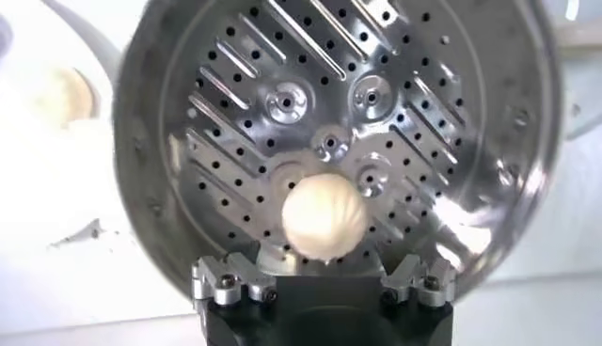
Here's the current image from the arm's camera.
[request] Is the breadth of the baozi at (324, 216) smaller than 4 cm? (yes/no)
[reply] No
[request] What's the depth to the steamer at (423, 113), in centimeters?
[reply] Roughly 26.9 cm from the viewpoint.
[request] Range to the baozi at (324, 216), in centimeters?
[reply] I'd say 24.9 cm.
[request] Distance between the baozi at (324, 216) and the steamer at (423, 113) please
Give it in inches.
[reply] Roughly 5.0 in.
